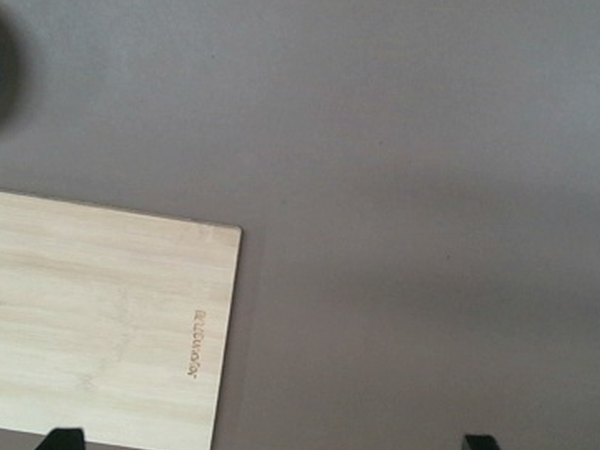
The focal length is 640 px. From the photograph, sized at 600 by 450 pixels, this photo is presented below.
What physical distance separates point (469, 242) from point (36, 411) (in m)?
0.457

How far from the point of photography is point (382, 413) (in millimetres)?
644

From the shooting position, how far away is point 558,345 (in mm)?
631

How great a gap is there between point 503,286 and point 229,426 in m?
0.308

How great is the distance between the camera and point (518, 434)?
649 millimetres

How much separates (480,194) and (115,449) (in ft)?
1.460

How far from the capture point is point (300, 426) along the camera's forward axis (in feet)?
2.122

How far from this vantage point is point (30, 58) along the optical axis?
1.900ft

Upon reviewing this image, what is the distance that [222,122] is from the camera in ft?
1.935

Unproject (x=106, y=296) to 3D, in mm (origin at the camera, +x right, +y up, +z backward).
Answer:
(-185, -68, -610)

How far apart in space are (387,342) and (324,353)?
0.207 feet

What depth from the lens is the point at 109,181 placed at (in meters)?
0.600

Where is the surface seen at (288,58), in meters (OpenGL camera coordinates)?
(-0.010, 0.151, -0.579)

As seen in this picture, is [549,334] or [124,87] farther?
[549,334]

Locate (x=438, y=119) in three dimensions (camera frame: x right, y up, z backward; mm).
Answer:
(128, 98, -590)

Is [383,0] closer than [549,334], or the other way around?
[383,0]

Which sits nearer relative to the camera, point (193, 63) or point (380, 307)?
point (193, 63)

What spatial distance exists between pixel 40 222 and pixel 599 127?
531 millimetres

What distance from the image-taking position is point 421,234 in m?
0.610

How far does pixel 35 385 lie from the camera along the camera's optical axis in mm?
628

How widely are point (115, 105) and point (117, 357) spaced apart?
9.47 inches
